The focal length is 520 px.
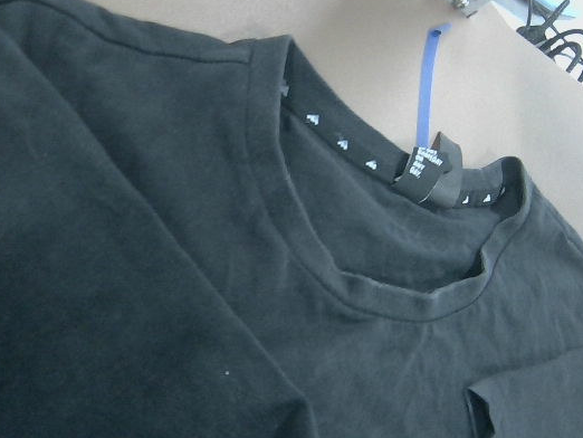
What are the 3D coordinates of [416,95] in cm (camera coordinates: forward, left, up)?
(31.5, -7.4, 7.4)

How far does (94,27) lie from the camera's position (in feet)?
0.651

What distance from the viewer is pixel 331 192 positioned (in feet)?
0.824

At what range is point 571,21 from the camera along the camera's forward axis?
2.228 feet

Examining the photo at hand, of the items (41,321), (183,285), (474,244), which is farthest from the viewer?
(474,244)

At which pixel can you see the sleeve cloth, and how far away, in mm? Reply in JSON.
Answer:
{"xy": [84, 326], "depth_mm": 172}

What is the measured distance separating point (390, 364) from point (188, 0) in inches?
7.59

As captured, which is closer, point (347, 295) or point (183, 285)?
point (183, 285)

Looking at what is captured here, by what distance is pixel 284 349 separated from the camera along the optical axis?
21.4 cm

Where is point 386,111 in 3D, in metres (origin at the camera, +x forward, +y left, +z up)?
(0.297, -0.054, 0.061)

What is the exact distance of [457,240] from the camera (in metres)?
0.294

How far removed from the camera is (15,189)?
16.9cm

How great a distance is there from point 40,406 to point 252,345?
7.6cm

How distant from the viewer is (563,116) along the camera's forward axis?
0.414 metres

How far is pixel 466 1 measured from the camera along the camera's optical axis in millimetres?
345

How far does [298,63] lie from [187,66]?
0.188 ft

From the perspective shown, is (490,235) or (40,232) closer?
(40,232)

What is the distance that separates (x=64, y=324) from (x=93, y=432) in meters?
0.037
